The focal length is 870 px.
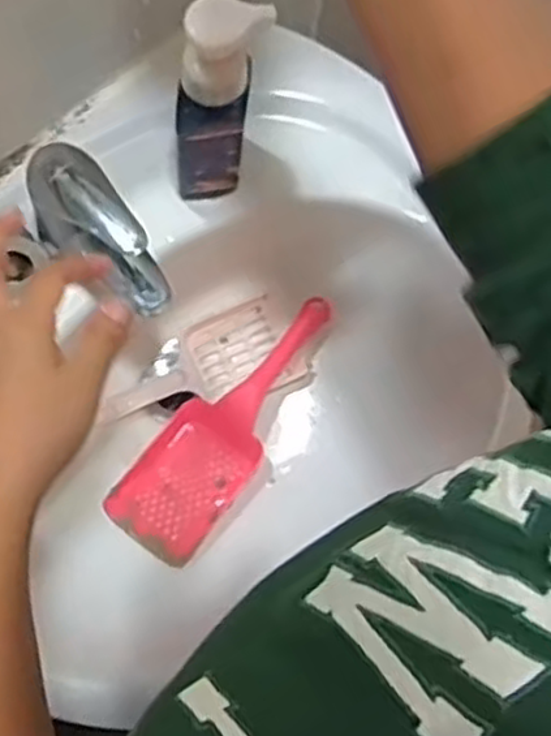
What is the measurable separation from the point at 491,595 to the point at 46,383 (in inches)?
9.08

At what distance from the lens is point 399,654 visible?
0.254 m

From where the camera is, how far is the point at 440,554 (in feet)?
0.902

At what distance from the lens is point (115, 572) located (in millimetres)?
724

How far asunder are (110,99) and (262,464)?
33.0cm

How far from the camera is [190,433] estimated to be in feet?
2.583

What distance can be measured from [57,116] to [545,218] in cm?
46.4

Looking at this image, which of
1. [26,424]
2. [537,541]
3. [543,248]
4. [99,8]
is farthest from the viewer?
[99,8]

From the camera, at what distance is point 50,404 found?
0.395 m

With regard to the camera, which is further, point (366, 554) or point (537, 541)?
point (366, 554)

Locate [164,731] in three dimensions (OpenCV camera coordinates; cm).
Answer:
(-3.6, 11.9, 27.6)

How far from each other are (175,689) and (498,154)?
0.226 meters

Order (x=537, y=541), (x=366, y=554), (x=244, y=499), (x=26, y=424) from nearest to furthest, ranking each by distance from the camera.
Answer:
1. (x=537, y=541)
2. (x=366, y=554)
3. (x=26, y=424)
4. (x=244, y=499)

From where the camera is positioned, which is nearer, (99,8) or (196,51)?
(196,51)

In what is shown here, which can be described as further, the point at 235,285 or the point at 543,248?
the point at 235,285

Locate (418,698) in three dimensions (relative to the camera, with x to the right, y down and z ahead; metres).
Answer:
(0.039, 0.091, 0.241)

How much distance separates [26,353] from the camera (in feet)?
1.321

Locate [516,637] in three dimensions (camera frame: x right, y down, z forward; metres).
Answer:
(0.065, 0.073, 0.239)

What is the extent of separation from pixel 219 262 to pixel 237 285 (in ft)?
0.090

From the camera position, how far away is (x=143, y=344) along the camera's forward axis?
0.796 metres

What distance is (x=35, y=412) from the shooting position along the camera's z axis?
1.285 ft

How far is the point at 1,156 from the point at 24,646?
444 mm

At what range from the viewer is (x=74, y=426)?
395 millimetres
